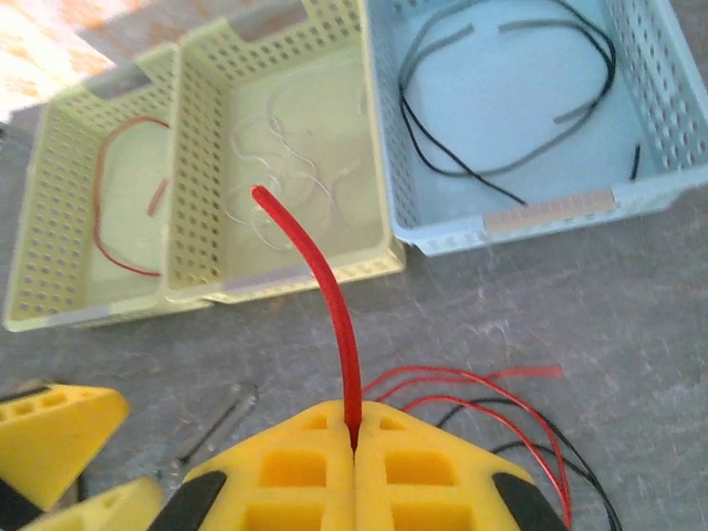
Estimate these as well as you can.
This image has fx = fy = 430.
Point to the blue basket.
(382, 133)
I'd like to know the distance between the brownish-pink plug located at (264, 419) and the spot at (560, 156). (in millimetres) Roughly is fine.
Not in view
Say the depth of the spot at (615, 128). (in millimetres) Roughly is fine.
354 millimetres
